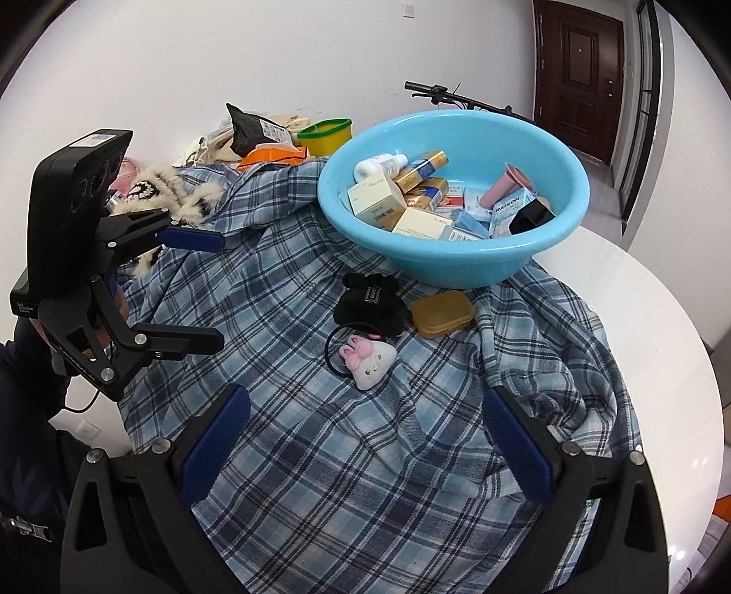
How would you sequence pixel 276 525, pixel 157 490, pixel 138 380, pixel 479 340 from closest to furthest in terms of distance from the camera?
pixel 157 490
pixel 276 525
pixel 479 340
pixel 138 380

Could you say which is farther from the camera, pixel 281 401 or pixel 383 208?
pixel 383 208

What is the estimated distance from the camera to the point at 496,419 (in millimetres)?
92

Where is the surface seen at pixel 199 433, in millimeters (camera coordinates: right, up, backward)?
(-52, -40, -71)

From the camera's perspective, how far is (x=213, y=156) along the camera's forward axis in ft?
1.874

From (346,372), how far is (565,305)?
256mm

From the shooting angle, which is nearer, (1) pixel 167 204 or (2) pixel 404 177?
(2) pixel 404 177

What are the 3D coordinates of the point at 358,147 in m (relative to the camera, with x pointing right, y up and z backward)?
(-0.008, 0.215, -0.337)

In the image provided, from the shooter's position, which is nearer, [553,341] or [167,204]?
[553,341]

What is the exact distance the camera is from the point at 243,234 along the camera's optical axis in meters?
0.369

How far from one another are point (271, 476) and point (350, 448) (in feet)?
0.245

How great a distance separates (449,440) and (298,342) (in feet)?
0.591

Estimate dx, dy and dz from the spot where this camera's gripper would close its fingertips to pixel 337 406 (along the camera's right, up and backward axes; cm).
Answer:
(-2.4, -5.0, -10.1)

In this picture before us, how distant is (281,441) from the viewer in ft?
0.722

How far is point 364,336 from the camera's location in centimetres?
27.4

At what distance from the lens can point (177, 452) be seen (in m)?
0.061

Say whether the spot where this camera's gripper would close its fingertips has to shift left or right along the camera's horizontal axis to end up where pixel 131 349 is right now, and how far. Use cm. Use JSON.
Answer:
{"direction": "left", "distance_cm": 11.8}

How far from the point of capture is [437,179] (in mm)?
354

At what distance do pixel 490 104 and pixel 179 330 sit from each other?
255.2 cm

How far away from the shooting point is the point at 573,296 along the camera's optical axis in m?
0.262

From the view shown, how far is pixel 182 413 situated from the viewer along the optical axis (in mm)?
235

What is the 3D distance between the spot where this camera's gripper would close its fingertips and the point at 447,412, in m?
0.130

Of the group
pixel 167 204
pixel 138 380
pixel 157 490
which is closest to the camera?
pixel 157 490

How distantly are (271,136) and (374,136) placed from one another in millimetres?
318

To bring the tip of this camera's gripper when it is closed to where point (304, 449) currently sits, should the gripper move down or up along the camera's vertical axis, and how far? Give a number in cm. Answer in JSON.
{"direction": "down", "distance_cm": 8.6}

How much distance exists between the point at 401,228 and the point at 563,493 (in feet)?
0.911

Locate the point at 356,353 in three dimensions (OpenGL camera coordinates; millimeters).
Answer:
(-6, -41, -243)
